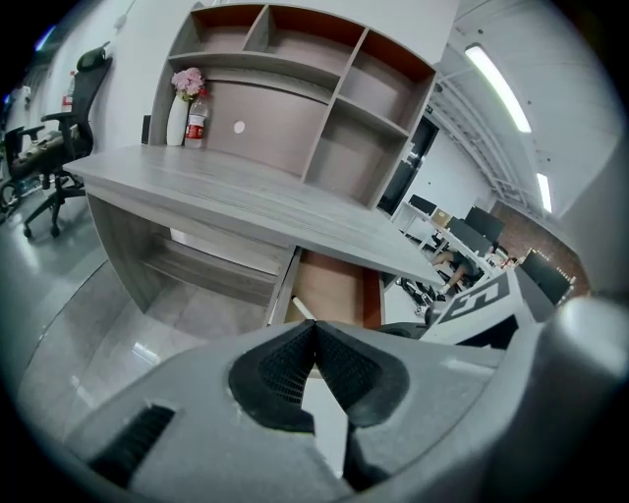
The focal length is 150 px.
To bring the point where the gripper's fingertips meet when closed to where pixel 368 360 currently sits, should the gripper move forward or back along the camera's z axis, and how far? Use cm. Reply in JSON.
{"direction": "back", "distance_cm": 5.6}

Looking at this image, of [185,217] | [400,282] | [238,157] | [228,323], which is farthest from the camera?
[400,282]

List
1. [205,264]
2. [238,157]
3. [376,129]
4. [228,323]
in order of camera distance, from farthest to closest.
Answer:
[228,323] → [205,264] → [238,157] → [376,129]

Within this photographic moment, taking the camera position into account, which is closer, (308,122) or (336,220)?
(336,220)

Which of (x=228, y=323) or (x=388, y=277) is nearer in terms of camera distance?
(x=388, y=277)

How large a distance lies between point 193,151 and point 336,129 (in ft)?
1.619

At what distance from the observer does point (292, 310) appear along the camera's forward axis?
25.3 cm

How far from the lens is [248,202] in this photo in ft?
0.631

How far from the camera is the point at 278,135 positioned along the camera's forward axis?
44.9 cm

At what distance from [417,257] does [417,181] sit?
367.2 cm

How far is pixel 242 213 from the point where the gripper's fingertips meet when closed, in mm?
145

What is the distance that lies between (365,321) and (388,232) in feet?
0.722

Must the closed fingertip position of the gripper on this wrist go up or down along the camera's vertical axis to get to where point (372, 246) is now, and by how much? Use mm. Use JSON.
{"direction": "up", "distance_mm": 58}

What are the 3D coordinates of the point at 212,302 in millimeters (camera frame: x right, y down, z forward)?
(-561, 295, 702)

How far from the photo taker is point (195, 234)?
0.210 m

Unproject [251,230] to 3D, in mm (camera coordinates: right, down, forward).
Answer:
(-72, -21, 161)

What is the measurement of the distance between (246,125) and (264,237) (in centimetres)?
54.3

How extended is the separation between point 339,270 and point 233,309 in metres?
0.696

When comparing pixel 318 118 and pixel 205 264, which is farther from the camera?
pixel 205 264

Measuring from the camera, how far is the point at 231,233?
0.681 ft

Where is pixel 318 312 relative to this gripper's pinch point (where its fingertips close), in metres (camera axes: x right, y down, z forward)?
(0.000, 0.068, 0.159)

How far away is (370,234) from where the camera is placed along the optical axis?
276 mm

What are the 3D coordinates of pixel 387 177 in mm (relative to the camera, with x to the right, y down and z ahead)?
(238, -233, 427)

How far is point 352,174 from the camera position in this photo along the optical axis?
0.527 meters

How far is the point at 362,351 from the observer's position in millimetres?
60

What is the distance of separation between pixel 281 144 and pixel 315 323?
0.582 m

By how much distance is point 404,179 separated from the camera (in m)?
2.894
